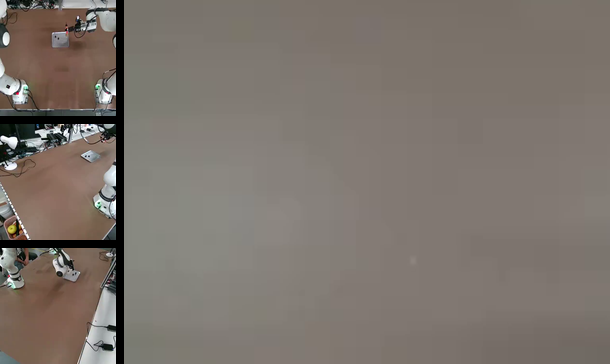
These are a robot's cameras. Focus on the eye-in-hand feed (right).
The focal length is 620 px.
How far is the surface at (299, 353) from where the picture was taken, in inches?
Somewhere near 18.8 in.
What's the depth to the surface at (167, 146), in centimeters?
It's roughly 50.2 cm from the lens.
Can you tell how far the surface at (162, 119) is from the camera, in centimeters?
I'd estimate 50.4 cm.
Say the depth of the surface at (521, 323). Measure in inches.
Somewhere near 18.3 in.
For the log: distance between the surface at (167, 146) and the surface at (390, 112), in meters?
I get 0.174 m.
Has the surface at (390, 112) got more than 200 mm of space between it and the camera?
Yes
